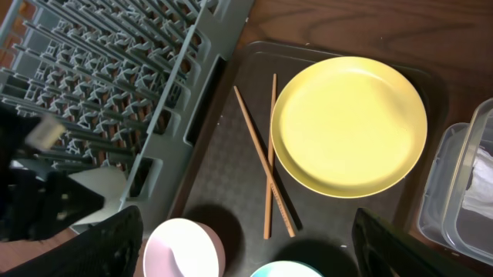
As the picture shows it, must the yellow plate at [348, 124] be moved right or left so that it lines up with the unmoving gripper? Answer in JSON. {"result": "left"}
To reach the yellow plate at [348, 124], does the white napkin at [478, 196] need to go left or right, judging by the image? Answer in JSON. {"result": "left"}
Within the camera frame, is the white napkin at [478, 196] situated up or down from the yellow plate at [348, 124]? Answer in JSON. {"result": "down"}
